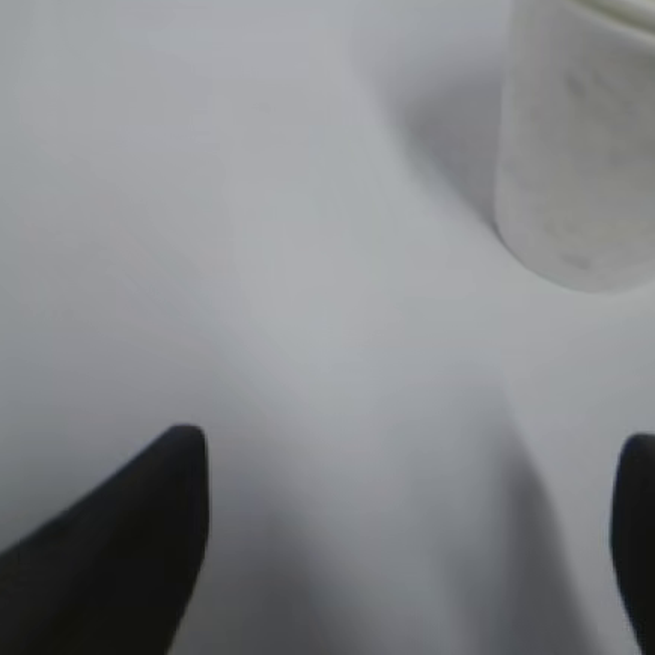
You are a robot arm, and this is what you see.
How far is the cup seen at (627,3) in front of your fingers, counting only the gripper's forward direction?
=> 3.2 centimeters
Sideways and up-down adjustment to point the claw at the cup seen at (627,3)?
=> Right 3.5 centimeters, up 7.0 centimeters
